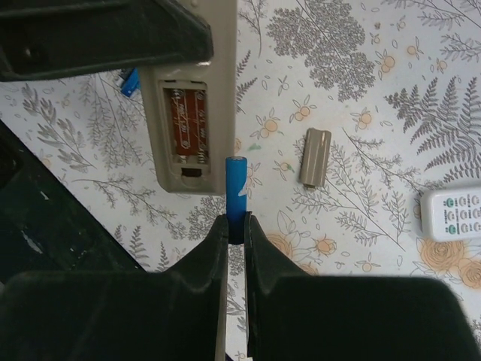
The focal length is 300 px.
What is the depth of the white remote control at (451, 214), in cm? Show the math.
Actual size ≈ 4.7 cm
Edges: (450, 190), (453, 240)
Size in pixels = √((453 − 450)² + (240 − 190)²) = 50 px
Distance = focal length × actual size ÷ size in pixels = 300 × 4.7 ÷ 50 = 28.2 cm
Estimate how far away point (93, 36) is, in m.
0.118
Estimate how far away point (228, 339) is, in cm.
30.7
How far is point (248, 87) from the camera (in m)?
0.294
